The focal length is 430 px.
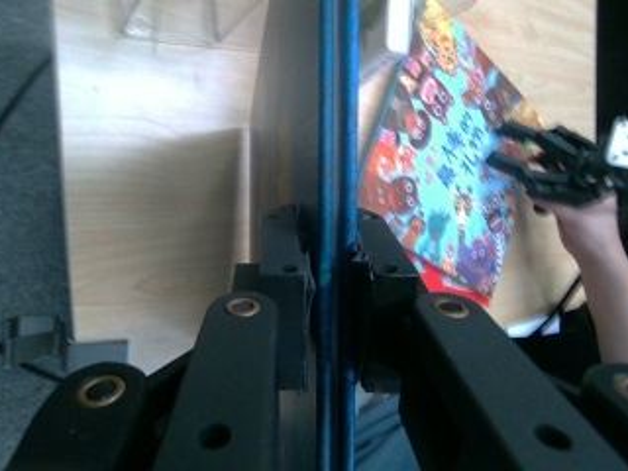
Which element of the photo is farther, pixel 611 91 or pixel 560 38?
pixel 611 91

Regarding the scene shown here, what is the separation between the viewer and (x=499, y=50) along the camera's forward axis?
59.7 centimetres

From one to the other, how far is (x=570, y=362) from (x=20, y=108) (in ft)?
3.457

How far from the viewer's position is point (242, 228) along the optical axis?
0.377m

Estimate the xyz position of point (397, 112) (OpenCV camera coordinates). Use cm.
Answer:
(8.6, -12.9, 45.6)

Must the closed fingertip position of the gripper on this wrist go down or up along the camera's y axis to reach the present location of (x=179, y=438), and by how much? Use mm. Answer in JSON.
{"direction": "down", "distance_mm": 17}

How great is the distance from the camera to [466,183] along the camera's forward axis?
20.76 inches

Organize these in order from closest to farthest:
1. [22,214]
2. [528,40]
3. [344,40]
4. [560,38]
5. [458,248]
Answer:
[344,40] → [458,248] → [528,40] → [560,38] → [22,214]

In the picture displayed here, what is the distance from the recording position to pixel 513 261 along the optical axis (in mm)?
626

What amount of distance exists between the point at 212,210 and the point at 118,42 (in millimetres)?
149

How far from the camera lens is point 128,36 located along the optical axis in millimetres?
314

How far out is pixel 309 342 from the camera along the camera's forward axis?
0.090m

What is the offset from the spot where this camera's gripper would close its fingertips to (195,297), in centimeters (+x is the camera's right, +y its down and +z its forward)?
(-10.1, 4.6, 24.0)

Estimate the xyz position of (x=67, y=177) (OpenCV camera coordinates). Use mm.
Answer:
(-180, -42, 294)

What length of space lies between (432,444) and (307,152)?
6.5 cm

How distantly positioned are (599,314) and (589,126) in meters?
0.347

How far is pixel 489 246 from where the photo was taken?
558 millimetres

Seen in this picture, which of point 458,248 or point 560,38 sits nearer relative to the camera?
point 458,248

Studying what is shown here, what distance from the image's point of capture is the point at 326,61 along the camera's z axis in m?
0.087

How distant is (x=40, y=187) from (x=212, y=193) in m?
0.662

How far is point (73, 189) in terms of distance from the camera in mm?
296

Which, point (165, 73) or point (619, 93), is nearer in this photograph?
point (165, 73)

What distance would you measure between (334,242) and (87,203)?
0.274 meters

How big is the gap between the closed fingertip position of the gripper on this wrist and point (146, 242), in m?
0.254

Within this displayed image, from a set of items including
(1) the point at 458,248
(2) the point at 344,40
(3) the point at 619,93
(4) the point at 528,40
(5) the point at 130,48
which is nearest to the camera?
(2) the point at 344,40

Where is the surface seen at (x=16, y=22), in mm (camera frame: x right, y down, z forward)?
(-592, -425, 787)

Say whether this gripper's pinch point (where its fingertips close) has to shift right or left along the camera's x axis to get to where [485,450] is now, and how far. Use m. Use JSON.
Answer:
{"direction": "right", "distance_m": 0.020}
